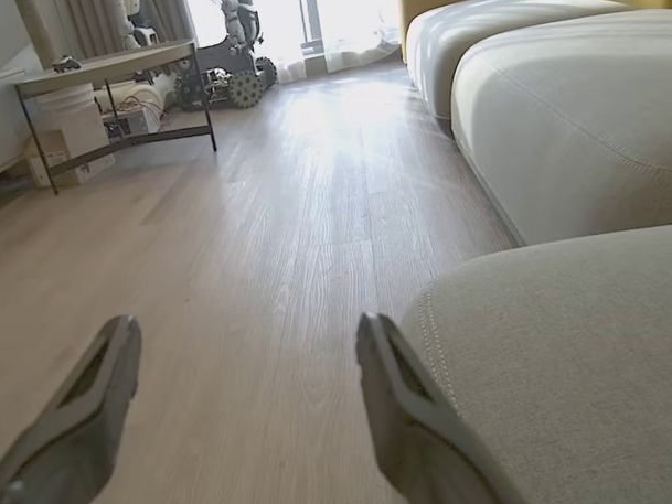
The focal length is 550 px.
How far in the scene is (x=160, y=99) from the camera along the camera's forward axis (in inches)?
119.93

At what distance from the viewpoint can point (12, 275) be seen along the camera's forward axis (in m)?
1.448

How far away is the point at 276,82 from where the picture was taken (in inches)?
136.83

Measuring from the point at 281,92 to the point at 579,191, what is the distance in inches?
106.73

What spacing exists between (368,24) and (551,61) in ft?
9.092

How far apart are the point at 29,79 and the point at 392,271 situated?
1615mm

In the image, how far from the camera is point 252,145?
89.23 inches

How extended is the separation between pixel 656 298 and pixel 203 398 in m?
0.689

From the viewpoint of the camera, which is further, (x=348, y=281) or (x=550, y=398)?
(x=348, y=281)

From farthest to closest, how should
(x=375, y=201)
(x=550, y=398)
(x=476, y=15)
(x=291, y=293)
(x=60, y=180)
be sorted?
(x=60, y=180) > (x=476, y=15) > (x=375, y=201) > (x=291, y=293) > (x=550, y=398)

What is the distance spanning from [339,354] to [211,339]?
26.2 centimetres

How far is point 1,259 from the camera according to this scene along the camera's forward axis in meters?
1.573

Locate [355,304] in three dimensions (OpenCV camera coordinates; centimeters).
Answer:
(3.5, 10.2, 107.3)

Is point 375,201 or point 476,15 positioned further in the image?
point 476,15

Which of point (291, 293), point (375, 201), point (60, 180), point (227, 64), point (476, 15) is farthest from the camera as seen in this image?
point (227, 64)

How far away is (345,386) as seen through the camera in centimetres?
87.0

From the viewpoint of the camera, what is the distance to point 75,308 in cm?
122.4

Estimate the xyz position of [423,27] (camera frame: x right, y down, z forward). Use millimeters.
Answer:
(341, -901, 2251)

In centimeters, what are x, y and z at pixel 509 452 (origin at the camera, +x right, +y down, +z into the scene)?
(8.9, 10.5, 30.6)

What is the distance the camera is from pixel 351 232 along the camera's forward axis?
4.515ft

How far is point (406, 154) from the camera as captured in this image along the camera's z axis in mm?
1823

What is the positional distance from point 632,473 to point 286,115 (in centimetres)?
254.1

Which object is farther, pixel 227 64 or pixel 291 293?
pixel 227 64
